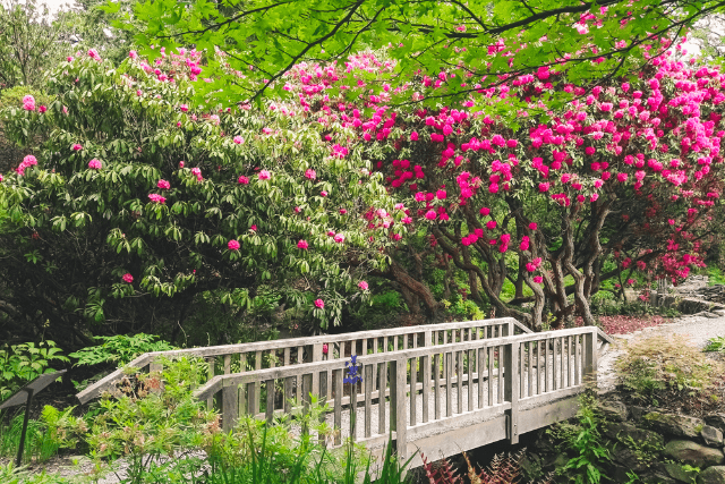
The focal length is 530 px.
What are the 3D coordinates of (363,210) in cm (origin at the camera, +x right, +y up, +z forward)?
(1, 44, 724)

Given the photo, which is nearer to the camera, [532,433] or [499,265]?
[532,433]

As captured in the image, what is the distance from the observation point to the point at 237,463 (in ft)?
7.98

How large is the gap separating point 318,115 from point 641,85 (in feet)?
16.9

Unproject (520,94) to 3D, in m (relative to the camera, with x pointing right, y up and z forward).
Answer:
(2.25, 2.10, 7.51)

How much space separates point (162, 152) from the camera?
19.1 feet

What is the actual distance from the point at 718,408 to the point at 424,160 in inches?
195

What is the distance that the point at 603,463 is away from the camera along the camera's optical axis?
5715 millimetres

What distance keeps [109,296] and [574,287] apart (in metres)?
7.96

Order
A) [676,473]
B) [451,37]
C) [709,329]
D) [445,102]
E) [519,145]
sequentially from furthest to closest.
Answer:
[709,329], [519,145], [676,473], [445,102], [451,37]

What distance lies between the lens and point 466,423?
5.12m

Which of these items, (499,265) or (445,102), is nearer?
(445,102)

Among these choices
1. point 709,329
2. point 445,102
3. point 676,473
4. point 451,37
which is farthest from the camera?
point 709,329

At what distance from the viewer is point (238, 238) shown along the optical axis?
5.80 meters

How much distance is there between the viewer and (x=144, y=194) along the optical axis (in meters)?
5.82

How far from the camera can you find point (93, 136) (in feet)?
19.6

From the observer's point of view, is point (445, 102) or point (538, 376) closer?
point (445, 102)

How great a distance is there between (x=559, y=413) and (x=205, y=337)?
14.1ft

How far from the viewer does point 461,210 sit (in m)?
8.31

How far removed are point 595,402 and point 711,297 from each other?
11.7 metres

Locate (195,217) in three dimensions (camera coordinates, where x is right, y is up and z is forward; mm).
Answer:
(-1938, 289, 6109)

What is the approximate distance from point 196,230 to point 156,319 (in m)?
1.18

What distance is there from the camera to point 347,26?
2.84m
